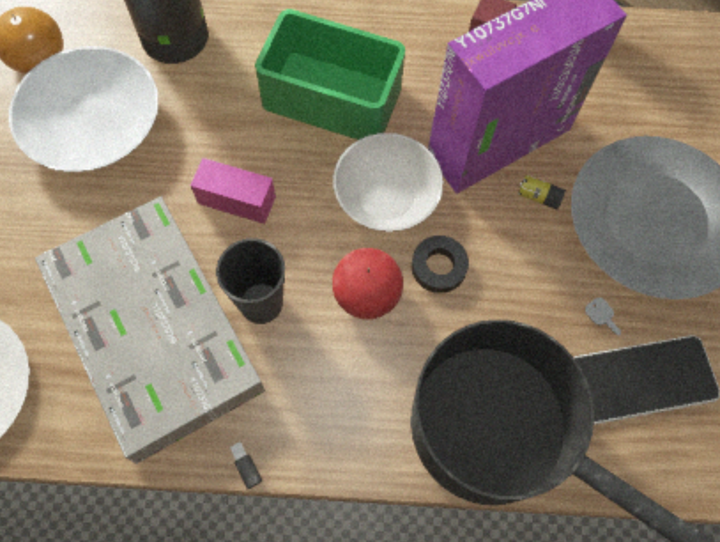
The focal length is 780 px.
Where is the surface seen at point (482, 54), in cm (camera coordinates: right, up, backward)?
(11.7, 20.8, -73.9)

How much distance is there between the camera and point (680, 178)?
935 millimetres

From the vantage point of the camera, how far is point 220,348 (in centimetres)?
81.0

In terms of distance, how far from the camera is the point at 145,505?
5.503ft

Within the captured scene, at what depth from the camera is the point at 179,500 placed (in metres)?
1.682

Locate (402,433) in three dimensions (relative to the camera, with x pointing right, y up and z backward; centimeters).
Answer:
(4.5, -17.0, -82.8)

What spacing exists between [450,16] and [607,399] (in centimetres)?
53.0

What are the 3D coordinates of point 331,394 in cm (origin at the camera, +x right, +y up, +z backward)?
(-3.0, -13.1, -84.1)

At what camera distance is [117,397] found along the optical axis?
79.1 centimetres

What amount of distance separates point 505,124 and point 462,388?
0.937 ft

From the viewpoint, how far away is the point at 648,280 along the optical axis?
0.880m

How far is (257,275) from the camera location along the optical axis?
33.84 inches

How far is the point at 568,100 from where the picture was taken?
0.869 meters

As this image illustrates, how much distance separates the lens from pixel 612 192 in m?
0.928
